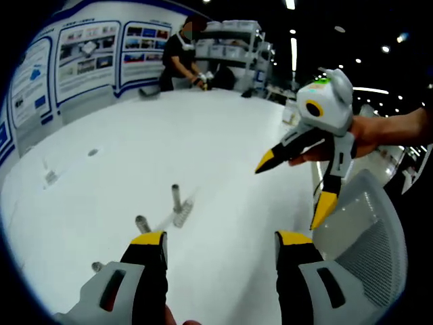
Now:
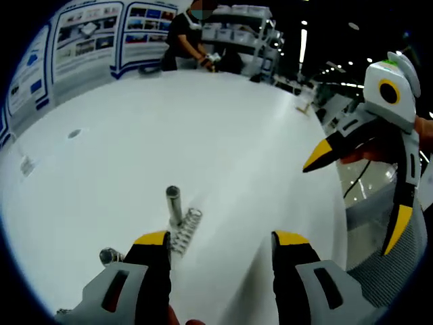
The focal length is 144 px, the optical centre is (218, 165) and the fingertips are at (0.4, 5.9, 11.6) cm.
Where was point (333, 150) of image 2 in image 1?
[275, 157]
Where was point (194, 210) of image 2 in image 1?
[188, 202]
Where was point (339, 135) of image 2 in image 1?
[281, 145]
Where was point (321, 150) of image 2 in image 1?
[266, 157]
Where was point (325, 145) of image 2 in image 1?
[269, 154]
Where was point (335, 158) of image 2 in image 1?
[279, 162]
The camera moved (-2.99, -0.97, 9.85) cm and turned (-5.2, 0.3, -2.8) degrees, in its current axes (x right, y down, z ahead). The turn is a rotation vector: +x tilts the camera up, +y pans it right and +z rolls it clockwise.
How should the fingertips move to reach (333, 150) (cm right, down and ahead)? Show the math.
Same point in image 1: (275, 157)
Lens distortion: too large to triangulate
Estimated depth ≈ 12.6 cm
Right of the camera ≈ 13.1 cm
Down from the camera ≈ -1.7 cm
From the fingertips = (right, down, depth) - fingertips = (13.1, -1.7, 12.6) - (0.4, 5.9, 11.6) = (12.7, -7.6, 1.0) cm
Between the fingers? no
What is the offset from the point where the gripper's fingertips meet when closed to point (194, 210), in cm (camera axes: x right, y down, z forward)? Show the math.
Same point in image 1: (188, 202)
Lens distortion: small
Without the rotation = (188, 202) rotated by (5.2, -0.3, 2.8) degrees = (186, 187)
Disparity in y = 187 - 210 = -23 px
Pixels from centre = 187 - 165 = 22 px
Depth = (focal length · move down - pixels from centre · move ahead) / disparity = (144 · (-0.97) - 22 · 9.85) / (-23) = (-139.68 - 216.7) / (-23) = -356.38 / (-23) = 15.5 cm
Right of the camera ≈ -2.7 cm
Down from the camera ≈ 5.0 cm
From the fingertips = (right, down, depth) - fingertips = (-2.7, 5.0, 15.5) - (0.4, 5.9, 11.6) = (-3.1, -0.9, 3.9) cm
Between the fingers? no
